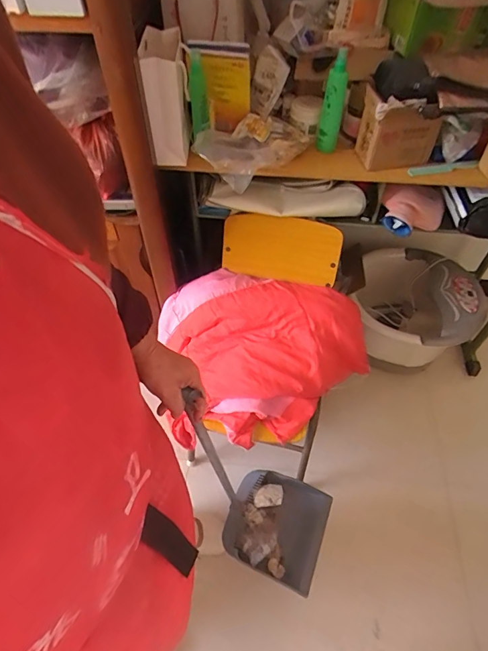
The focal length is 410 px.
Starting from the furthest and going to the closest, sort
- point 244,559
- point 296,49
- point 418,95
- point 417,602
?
point 417,602, point 244,559, point 296,49, point 418,95

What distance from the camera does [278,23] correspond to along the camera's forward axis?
2.788ft

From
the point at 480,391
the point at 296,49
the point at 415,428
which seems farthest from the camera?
the point at 480,391

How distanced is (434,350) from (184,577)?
3.998 ft

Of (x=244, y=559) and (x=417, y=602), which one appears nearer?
(x=244, y=559)

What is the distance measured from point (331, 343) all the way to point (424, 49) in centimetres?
62.6

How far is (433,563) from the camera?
112.7 cm

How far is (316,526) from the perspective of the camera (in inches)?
39.59

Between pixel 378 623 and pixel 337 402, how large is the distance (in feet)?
1.97

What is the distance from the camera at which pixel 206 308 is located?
1.06 meters

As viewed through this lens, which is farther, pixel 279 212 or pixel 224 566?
pixel 224 566

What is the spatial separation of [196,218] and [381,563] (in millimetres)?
1083

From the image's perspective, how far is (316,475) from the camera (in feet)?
4.14

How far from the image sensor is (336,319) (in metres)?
1.03

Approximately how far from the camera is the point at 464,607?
3.411ft

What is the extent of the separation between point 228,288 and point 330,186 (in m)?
0.35

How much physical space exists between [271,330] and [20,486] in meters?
0.89

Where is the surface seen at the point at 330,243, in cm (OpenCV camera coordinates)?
(21.4, -20.3, 101.5)

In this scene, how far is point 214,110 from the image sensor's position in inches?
37.15

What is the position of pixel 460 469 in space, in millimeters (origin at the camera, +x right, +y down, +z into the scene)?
(818, 545, 1553)

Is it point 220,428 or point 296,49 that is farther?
point 220,428

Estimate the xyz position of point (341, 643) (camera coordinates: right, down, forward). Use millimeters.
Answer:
(240, 786, 1015)

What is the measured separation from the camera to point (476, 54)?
28.27 inches
